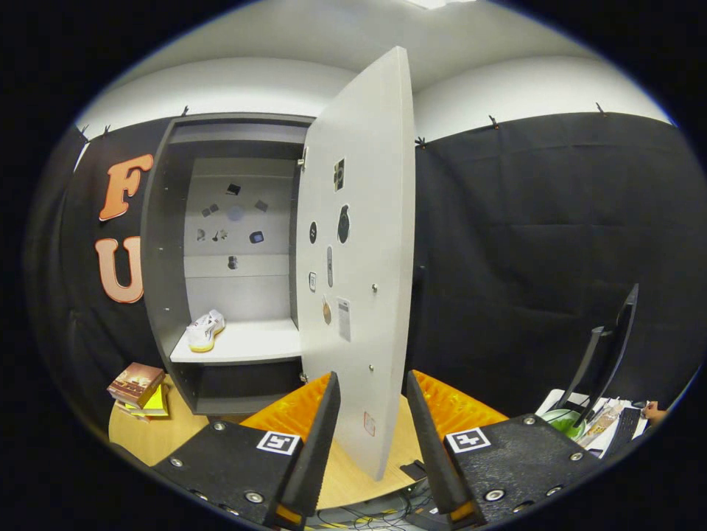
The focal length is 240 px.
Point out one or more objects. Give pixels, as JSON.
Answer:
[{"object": "bowl", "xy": [563, 422]}, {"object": "books", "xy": [135, 388]}, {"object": "open shoe cabinet door", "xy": [358, 251]}, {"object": "table", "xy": [150, 439]}]

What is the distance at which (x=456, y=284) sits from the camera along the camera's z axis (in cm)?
101.1

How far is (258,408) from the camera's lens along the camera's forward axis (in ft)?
1.672

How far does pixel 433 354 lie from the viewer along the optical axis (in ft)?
3.657

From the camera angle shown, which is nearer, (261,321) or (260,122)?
(260,122)

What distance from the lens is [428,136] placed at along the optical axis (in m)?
1.237

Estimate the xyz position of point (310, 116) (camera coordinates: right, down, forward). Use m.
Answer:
(-0.104, -0.380, 0.433)

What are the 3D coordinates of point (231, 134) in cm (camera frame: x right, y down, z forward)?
(-26.9, -32.2, 39.7)

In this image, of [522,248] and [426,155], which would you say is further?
[426,155]

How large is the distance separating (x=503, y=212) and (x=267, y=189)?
0.884 meters

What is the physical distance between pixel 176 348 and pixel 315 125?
661 mm

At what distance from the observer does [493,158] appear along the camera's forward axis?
813 mm

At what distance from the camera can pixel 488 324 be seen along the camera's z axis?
0.867 metres

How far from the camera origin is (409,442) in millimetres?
420

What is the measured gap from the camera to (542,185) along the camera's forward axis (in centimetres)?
64.5

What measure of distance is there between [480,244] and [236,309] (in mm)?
975

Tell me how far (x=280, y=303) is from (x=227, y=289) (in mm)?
190

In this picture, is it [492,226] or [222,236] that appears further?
[492,226]
